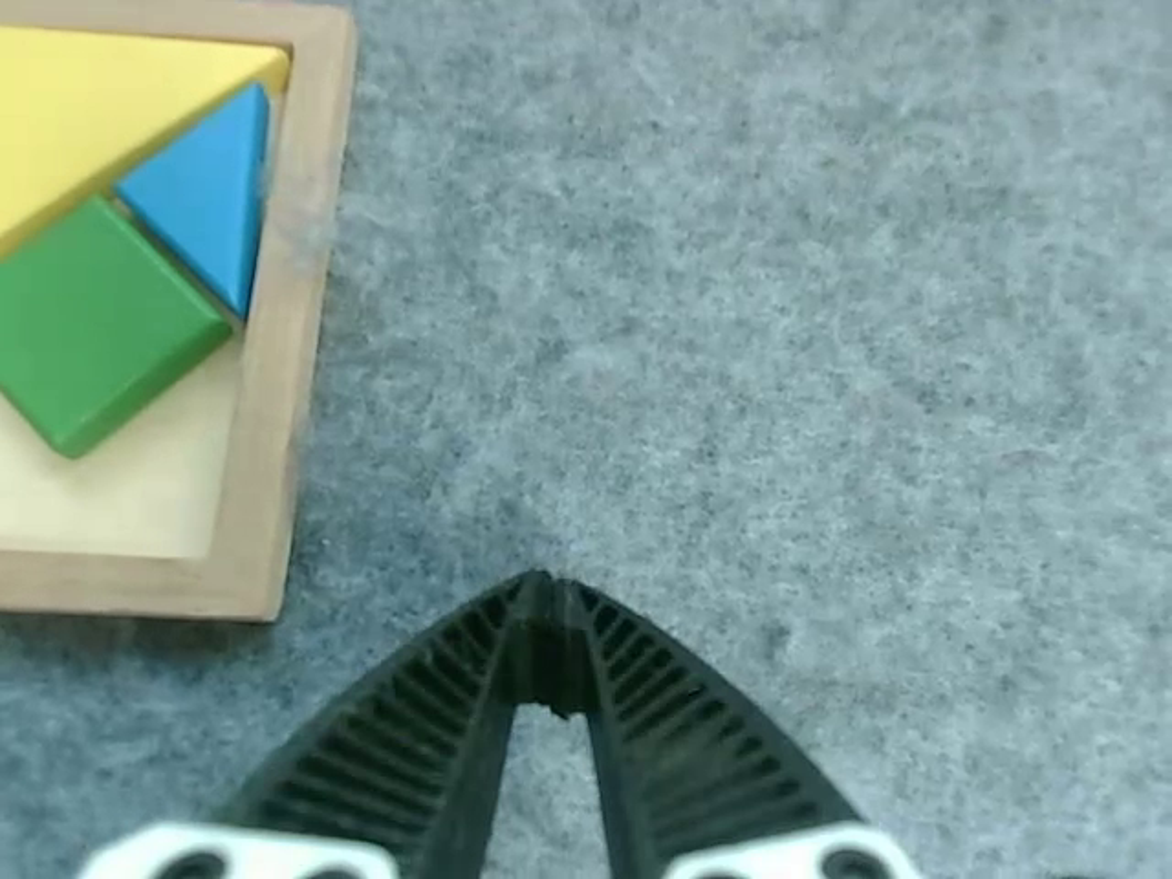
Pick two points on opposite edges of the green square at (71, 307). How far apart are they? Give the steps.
Real span ≈ 3.6 cm
Edges: (20, 248), (150, 400)
Span in the image = √((150 − 20)² + (400 − 248)²) = 200 px
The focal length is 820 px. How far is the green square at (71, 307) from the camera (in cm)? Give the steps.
Depth = focal length × real span / span in the image = 820 × 3.6 / 200 = 14.8 cm
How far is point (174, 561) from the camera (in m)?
0.134
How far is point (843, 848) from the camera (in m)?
0.075
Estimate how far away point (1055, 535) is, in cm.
15.3
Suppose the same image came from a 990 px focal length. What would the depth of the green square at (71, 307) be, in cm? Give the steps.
Depth = focal length × real span / span in the image = 990 × 3.6 / 200 = 17.8 cm
